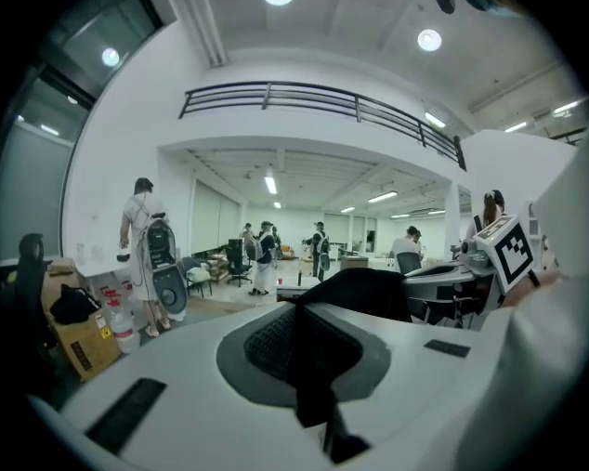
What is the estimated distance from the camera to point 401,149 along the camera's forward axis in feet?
5.66

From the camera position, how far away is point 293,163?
2827mm

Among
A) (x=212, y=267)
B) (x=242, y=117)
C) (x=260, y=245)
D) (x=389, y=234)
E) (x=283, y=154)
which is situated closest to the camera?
(x=242, y=117)

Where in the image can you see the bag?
(370,289)

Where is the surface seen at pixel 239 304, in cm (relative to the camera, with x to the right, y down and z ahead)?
(-101.2, 126.0, 235.1)

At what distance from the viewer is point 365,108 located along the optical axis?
71.04 inches

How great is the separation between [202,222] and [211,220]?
491 mm

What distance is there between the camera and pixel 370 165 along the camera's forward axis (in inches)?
99.78

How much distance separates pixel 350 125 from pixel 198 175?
3236 millimetres

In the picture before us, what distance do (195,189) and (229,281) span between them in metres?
2.47

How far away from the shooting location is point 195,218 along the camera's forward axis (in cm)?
300.0

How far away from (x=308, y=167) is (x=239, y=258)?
8.839ft

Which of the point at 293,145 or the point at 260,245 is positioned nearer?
the point at 293,145

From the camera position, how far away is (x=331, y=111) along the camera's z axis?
1792 mm

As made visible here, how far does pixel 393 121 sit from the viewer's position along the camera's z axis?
6.125ft

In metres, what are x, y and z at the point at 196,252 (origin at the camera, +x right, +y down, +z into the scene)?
(-2.459, 0.428, 3.139)

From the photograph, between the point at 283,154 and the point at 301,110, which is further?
the point at 283,154

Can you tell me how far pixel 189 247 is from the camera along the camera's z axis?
263.5 centimetres
